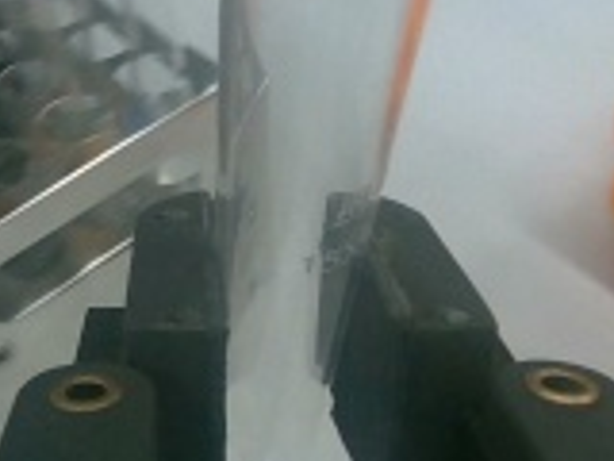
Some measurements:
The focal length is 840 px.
- From this vantage point, how far off is the empty tube at column 316, row 159?
- Approx. 2.9 inches.
- At what distance from the camera does the spot at column 481, row 217 appear?
- Approx. 10.7 inches.
- Checking: how far is the spot at column 262, row 182 from my camera right now?
- Approx. 3.0 inches.
- Please report the distance between the lens and the spot at column 431, row 201.
- Approx. 10.9 inches.
- Check if the spot at column 289, row 186 is closer to camera than the spot at column 189, row 90. Reply YES or NO.
- YES.
- please estimate depth for the spot at column 416, row 236
- Approx. 3.7 inches.
- What's the depth of the spot at column 462, row 432 in this frame?
- Approx. 3.2 inches.
- If you measured straight from the spot at column 262, row 182 to the empty tube at column 316, row 159 with a ruler, what would you get?
- Approx. 0.2 inches.
